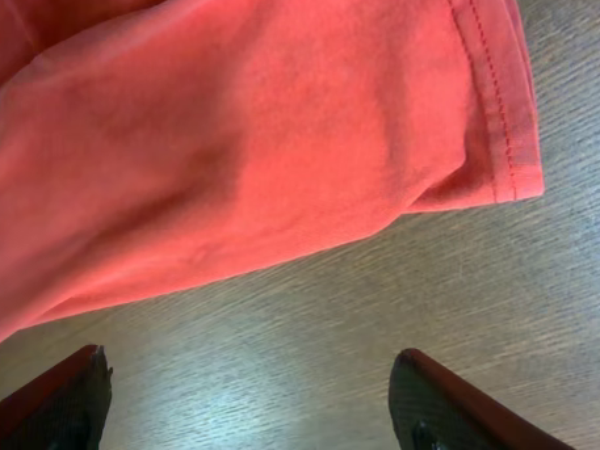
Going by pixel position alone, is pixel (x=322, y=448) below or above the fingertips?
Below.
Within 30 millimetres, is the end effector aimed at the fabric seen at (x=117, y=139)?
No.
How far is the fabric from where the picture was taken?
Around 211 millimetres.
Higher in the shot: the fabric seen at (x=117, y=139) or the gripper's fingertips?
The fabric seen at (x=117, y=139).
